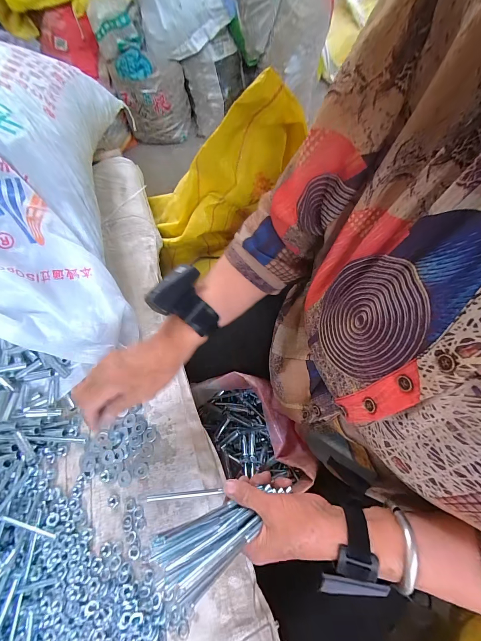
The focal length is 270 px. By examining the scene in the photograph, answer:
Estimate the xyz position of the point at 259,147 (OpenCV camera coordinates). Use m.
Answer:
(0.029, -0.269, 0.427)

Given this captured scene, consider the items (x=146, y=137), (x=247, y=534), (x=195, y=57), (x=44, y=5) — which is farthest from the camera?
(x=146, y=137)

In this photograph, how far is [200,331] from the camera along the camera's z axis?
33.7 cm

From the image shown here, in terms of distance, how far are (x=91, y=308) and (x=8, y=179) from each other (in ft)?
0.600

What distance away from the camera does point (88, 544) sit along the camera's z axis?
329mm

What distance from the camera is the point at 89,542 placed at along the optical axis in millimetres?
331

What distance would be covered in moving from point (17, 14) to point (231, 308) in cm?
121.9

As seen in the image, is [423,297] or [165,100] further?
[165,100]

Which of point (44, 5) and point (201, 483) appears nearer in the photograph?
point (201, 483)

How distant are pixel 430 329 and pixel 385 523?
0.675 feet

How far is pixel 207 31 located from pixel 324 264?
4.018 feet

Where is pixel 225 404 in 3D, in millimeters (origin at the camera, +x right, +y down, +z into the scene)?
(-30, 166, 542)

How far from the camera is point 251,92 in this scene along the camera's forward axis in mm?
362

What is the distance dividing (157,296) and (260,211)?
16.3 centimetres

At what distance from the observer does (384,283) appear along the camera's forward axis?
0.219 m

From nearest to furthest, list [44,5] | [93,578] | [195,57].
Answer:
[93,578] → [44,5] → [195,57]

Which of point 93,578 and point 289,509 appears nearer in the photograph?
point 289,509

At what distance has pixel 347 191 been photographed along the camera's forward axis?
22.8 cm

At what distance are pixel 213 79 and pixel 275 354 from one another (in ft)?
4.308

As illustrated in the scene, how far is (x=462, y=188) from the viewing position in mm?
161

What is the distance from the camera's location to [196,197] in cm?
52.7

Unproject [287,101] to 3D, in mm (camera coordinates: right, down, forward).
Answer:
(63, -291, 364)

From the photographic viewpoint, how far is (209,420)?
0.543 m
